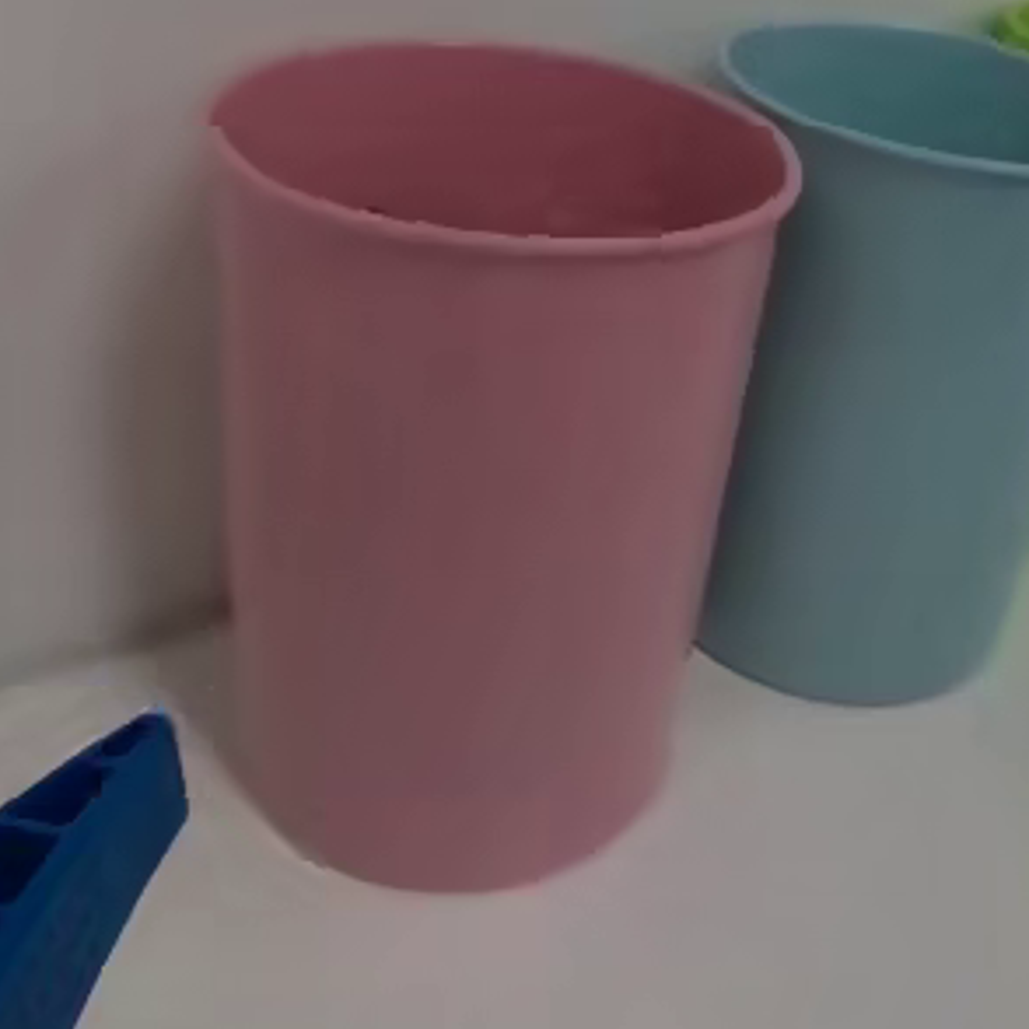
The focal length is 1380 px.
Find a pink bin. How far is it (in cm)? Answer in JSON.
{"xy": [484, 456], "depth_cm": 35.0}
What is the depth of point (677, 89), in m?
0.445
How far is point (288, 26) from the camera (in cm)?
43.3
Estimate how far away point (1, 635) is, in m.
0.467
